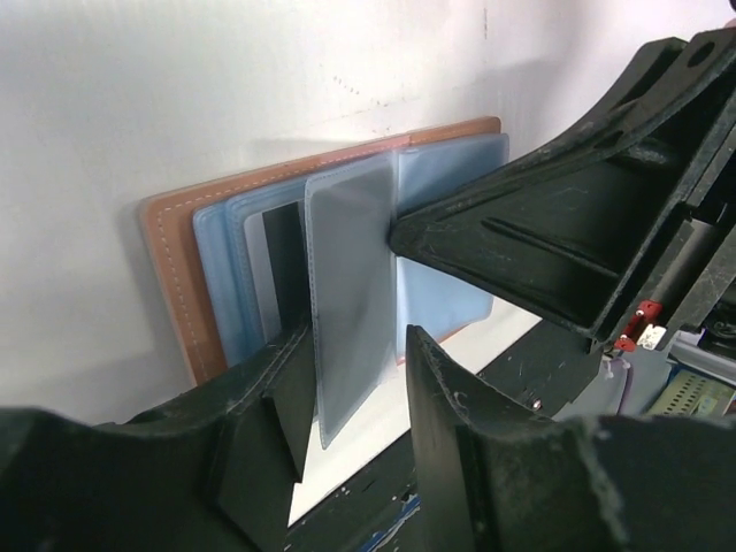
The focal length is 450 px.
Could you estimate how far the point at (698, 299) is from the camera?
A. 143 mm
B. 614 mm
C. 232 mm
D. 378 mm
A. 143 mm
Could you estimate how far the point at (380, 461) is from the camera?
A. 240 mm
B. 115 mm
A. 240 mm
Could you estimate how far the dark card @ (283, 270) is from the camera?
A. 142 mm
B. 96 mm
A. 142 mm
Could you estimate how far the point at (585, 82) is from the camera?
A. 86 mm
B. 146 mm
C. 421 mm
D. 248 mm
D. 248 mm
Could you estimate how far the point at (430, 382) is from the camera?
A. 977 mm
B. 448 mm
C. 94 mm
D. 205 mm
C. 94 mm
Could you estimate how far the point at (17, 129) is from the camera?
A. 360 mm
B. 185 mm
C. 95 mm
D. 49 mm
C. 95 mm
